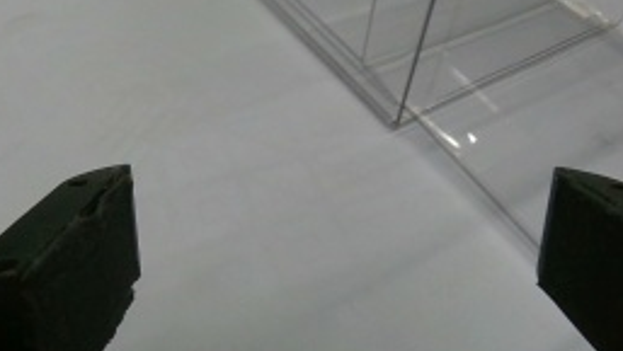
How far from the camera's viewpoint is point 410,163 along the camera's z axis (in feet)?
0.694

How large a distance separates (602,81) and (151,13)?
221 mm

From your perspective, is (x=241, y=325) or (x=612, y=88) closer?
(x=241, y=325)

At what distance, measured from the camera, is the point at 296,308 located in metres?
0.169

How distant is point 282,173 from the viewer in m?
0.202

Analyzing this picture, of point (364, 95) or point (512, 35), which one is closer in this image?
point (364, 95)

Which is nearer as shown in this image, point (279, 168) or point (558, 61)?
point (279, 168)

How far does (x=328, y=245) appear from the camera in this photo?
0.606 ft

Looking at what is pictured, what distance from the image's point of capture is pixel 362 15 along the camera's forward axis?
10.60 inches

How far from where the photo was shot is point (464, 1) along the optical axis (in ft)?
0.936

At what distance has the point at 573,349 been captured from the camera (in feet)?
0.556

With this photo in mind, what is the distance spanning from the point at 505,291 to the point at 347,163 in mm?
73

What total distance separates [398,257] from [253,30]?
0.448 ft

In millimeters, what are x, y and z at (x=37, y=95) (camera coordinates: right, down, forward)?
(-115, -34, 216)

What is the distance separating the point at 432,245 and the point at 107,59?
162 millimetres

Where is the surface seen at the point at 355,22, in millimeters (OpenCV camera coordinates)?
(22, -77, 265)

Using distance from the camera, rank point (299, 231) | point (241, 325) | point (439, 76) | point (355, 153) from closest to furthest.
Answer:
1. point (241, 325)
2. point (299, 231)
3. point (355, 153)
4. point (439, 76)

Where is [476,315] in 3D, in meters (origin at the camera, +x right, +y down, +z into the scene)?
(0.053, 0.045, 0.173)

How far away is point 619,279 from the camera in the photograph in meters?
0.079

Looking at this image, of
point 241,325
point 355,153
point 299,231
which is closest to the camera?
point 241,325

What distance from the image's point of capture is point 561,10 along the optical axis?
28.7 centimetres

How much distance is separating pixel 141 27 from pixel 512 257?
0.193 metres

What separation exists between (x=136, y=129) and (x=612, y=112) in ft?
0.685
